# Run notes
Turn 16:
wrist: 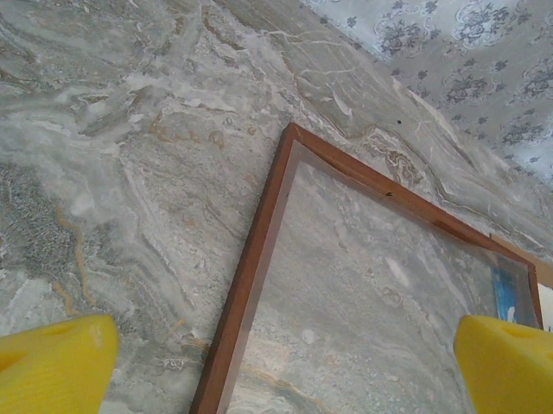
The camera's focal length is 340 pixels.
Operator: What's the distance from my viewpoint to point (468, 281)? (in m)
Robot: 0.356
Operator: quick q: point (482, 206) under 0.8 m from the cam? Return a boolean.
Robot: True
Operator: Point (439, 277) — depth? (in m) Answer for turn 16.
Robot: 0.337
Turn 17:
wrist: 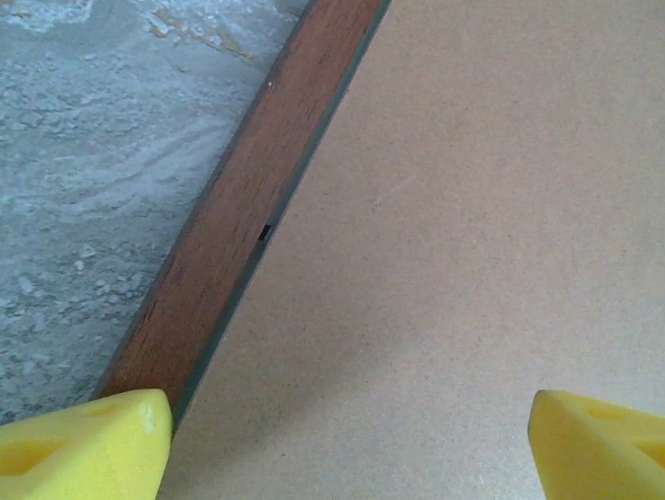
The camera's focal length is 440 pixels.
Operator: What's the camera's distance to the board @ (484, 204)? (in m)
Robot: 0.150
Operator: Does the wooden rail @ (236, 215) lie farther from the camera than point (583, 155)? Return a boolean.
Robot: False
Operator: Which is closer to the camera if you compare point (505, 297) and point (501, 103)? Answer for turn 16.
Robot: point (505, 297)
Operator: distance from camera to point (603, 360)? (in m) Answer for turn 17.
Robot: 0.174
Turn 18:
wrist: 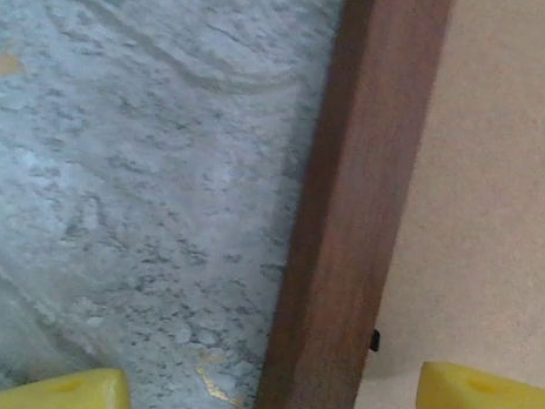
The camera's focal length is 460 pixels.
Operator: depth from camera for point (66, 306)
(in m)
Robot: 0.087
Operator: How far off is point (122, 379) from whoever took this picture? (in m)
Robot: 0.089
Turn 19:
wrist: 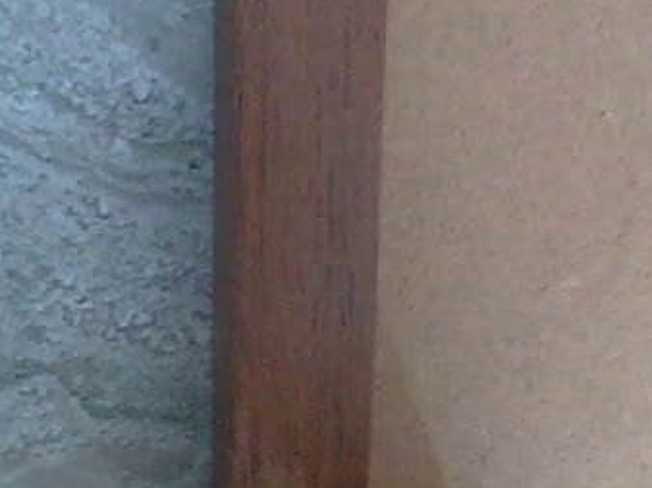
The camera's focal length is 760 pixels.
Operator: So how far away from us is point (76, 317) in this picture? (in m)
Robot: 0.085
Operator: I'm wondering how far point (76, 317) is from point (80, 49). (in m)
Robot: 0.029
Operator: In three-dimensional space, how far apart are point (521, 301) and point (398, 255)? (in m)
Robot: 0.018
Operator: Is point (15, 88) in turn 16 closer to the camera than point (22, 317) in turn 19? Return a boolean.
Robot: False
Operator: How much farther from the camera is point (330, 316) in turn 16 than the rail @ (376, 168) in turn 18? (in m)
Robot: 0.180
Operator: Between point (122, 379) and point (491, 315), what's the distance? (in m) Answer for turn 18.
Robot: 0.088
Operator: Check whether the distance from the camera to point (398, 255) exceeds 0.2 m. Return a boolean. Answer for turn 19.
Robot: False
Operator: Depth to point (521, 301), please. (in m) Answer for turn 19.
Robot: 0.098
